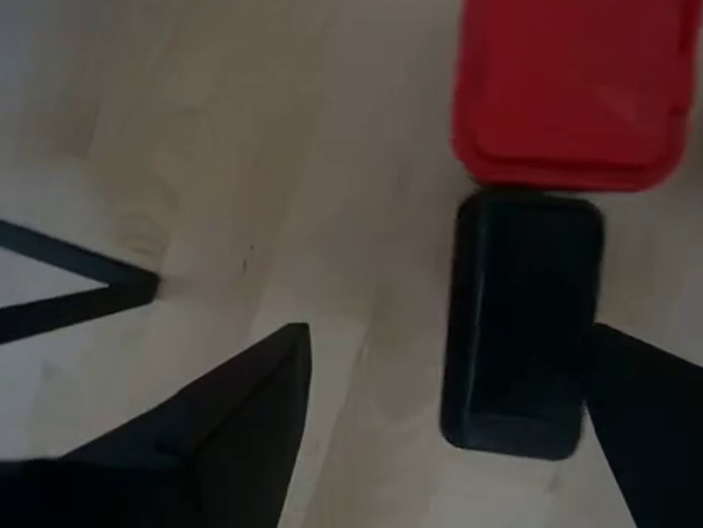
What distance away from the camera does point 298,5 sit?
19.9 centimetres

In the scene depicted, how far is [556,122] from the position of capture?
0.105 metres

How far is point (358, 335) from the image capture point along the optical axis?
207 millimetres

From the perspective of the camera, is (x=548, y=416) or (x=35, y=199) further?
(x=35, y=199)

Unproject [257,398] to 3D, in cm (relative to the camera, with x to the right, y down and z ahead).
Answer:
(-1.3, 1.9, 7.8)

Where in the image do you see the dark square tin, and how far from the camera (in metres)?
(518,328), 0.111 metres

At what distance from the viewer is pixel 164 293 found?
0.736 feet

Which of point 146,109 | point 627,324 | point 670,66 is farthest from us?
point 146,109

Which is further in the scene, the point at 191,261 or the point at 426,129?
the point at 191,261

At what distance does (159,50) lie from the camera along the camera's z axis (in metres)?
0.214

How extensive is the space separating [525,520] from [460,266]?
0.439 ft

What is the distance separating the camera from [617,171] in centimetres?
10.5

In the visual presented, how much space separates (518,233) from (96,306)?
142mm

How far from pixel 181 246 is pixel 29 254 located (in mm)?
68

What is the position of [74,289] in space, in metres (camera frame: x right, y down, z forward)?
(-0.113, 0.011, 0.232)

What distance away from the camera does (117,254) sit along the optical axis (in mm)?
227

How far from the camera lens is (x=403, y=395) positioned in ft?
0.673

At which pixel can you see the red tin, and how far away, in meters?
(578, 60), 0.103 meters
